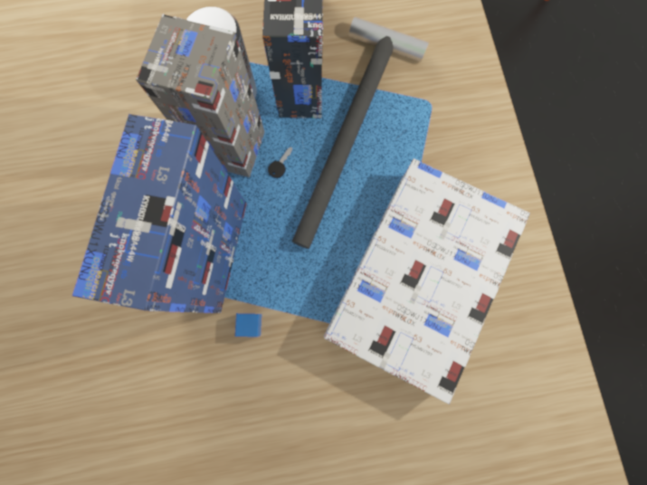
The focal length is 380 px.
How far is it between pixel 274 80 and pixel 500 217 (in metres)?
0.31

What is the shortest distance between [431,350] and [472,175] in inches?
9.70

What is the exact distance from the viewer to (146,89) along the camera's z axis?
0.34m

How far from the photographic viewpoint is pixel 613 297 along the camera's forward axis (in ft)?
4.66

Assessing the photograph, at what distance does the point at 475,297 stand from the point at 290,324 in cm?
22.2

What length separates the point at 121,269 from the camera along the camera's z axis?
277 millimetres

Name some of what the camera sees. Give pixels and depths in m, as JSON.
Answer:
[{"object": "block", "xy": [248, 325], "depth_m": 0.454}, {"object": "box", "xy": [294, 40], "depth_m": 0.382}, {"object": "key", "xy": [279, 166], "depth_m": 0.517}]

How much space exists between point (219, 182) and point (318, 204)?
0.14 metres

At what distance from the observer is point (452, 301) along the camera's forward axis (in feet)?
1.41

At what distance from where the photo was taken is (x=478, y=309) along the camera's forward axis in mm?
429

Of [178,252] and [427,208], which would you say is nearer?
[178,252]

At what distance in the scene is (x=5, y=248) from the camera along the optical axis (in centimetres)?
49.6

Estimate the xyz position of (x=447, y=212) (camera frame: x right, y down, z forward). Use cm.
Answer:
(14.5, -3.6, 45.0)

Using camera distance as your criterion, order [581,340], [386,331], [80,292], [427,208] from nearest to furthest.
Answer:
[80,292] → [386,331] → [427,208] → [581,340]

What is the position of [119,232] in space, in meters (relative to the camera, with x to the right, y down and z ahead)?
(-0.152, -0.008, 0.282)

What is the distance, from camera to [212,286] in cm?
42.2

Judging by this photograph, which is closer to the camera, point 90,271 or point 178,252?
point 90,271

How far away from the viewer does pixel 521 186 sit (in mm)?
518
